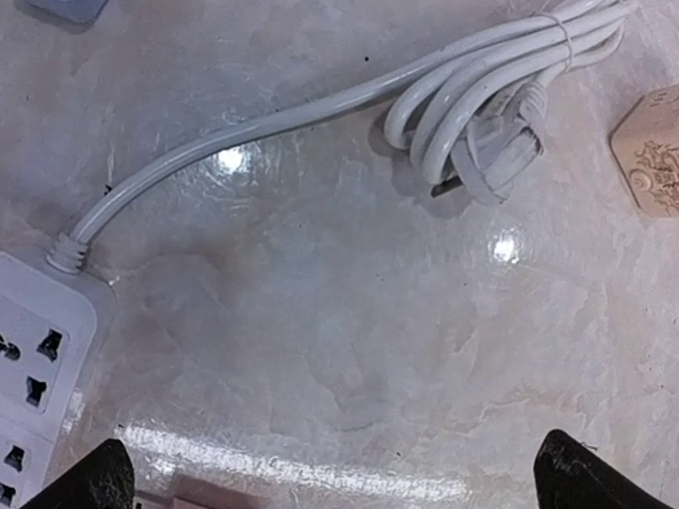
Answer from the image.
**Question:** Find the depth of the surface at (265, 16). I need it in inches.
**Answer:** 6.9 in

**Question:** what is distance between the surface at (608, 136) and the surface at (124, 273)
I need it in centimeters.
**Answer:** 25.0 cm

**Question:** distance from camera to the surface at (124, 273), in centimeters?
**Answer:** 16.9 cm

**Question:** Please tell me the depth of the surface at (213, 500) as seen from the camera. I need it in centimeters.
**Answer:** 18.3 cm

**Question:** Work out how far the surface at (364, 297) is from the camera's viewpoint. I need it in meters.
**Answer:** 0.195 m

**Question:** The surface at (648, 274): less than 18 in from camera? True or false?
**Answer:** true

